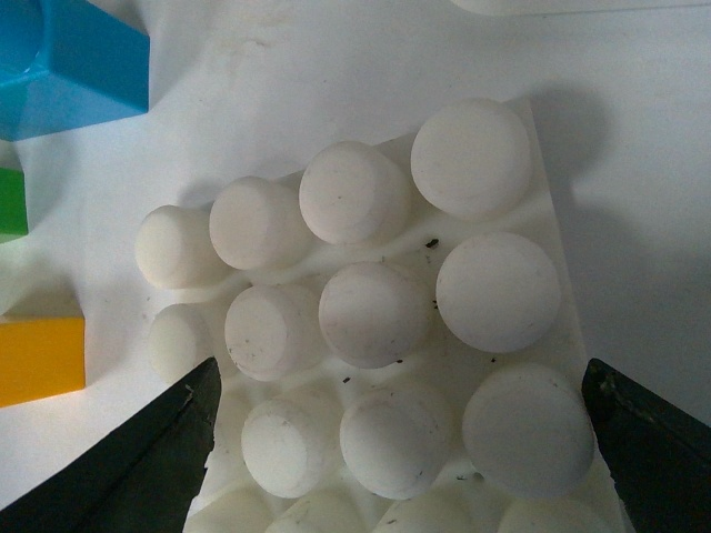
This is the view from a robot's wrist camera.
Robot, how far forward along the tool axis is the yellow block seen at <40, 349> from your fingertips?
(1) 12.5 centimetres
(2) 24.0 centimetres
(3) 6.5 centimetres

(3) 6.5 centimetres

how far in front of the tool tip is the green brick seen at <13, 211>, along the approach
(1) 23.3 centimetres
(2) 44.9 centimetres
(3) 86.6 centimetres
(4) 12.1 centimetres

(4) 12.1 centimetres

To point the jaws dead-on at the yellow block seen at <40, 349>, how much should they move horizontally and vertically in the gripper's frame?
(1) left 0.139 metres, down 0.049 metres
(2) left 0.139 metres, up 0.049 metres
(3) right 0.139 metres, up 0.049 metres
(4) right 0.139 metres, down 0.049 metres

(1) left 0.139 metres, down 0.049 metres

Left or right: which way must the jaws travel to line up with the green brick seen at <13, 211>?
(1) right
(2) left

(2) left

